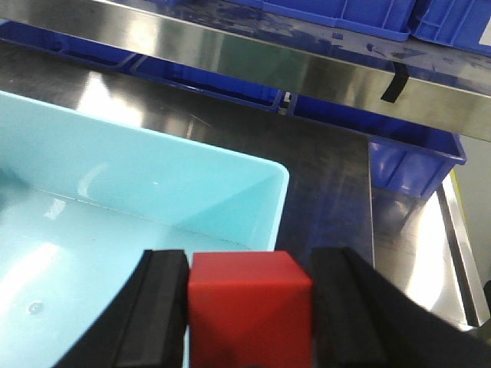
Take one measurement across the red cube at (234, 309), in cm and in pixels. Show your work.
Physical span ≈ 3.2 cm
Edge pixels: (189, 309), (311, 309)
Span in pixels = 311 - 189 = 122 px
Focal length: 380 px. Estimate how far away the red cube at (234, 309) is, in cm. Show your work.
Depth = focal length × physical span / span in pixels = 380 × 3.2 / 122 = 10.0 cm
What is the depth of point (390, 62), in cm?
48.0
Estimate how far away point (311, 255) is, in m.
0.10
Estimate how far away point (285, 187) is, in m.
0.28
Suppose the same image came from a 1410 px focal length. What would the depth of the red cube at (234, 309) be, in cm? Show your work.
Depth = focal length × physical span / span in pixels = 1410 × 3.2 / 122 = 37.0 cm
